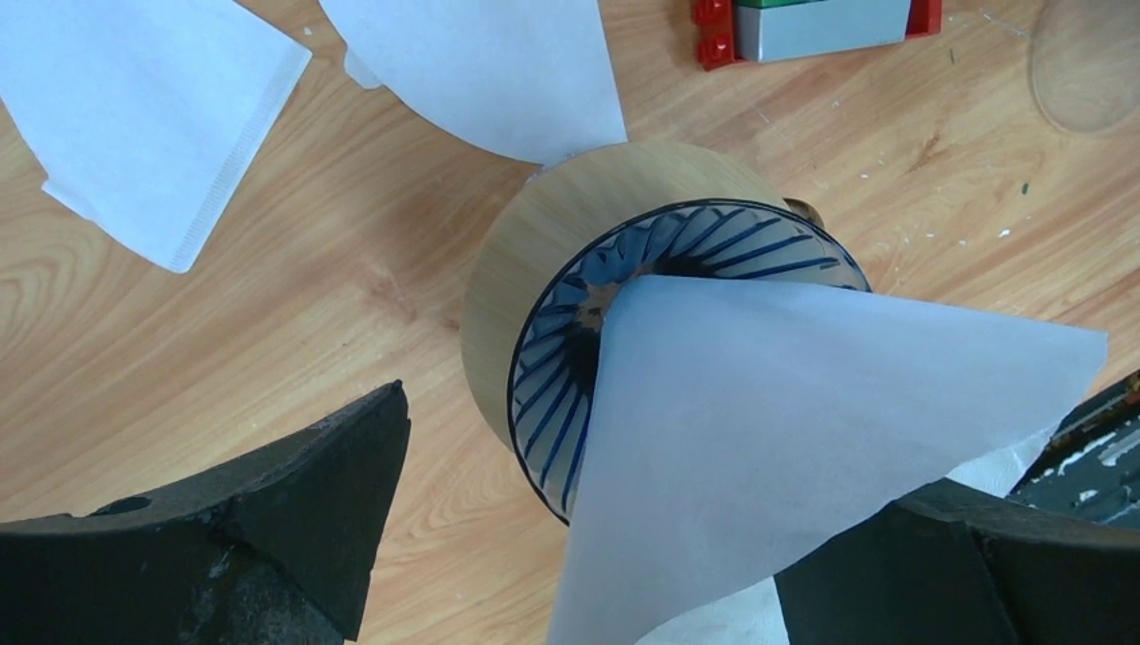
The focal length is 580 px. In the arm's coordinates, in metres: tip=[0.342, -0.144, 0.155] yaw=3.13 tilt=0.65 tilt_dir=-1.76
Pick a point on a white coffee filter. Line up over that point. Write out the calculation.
White coffee filter: pixel (822, 418)
Where the gripper would land: (537, 289)
Error right in the picture: about 0.032 m
Error up in the picture: about 0.017 m (as if seen from straight overhead; perspective puts the point's pixel below the landing spot)
Picture right, in the arm's axes = (cos(yaw), sin(yaw)) = (cos(3.13), sin(3.13)) = (-1.000, 0.012)
Picture up, in the arm's axes = (-sin(yaw), cos(yaw)) = (-0.012, -1.000)
Move = error right * picture right + error up * picture up = 0.032 * (-1.000, 0.012) + 0.017 * (-0.012, -1.000) = (-0.032, -0.017) m
New position = tip + move = (0.342, -0.144) + (-0.032, -0.017) = (0.310, -0.161) m
Distance to move = sqrt((-0.032)^2 + (-0.017)^2) = 0.036 m
Lined up to begin with (within 0.02 m)? 0.036 >= 0.02, so no
